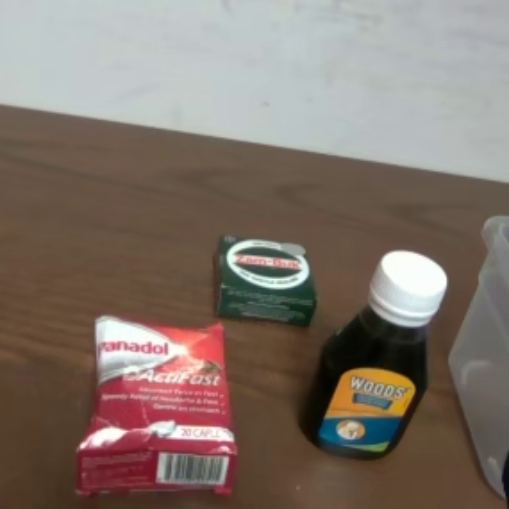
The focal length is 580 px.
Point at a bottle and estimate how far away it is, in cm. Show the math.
Location: (368, 384)
Edges: (331, 339), (428, 371)
Span in the image = √((428 - 331)² + (371 - 339)²) = 102 px
Physical span ≈ 4.5 cm
Depth = focal length · physical span / span in the image = 580 · 4.5 / 102 = 25.6 cm
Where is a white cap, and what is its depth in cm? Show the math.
Location: (409, 283)
Edges: (395, 324), (419, 254)
Span in the image = √((419 - 395)² + (324 - 254)²) = 74 px
Physical span ≈ 3.2 cm
Depth = focal length · physical span / span in the image = 580 · 3.2 / 74 = 25.1 cm
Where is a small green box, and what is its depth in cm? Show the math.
Location: (267, 286)
Edges: (216, 275), (314, 286)
Span in the image = √((314 - 216)² + (286 - 275)²) = 99 px
Physical span ≈ 6.3 cm
Depth = focal length · physical span / span in the image = 580 · 6.3 / 99 = 36.9 cm
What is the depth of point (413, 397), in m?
0.267
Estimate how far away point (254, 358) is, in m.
0.349
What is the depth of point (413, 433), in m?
0.316
